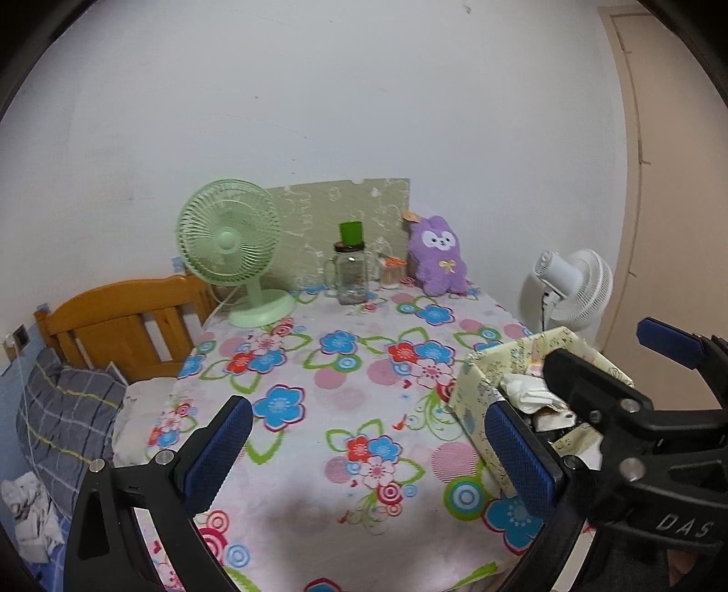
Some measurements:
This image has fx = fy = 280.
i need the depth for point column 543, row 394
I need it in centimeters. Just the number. 24.6
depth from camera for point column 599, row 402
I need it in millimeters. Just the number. 65
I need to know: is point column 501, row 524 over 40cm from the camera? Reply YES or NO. NO
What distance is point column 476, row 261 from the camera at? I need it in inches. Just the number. 32.3
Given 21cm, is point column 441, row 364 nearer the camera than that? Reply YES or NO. NO
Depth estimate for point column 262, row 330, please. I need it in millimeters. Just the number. 574
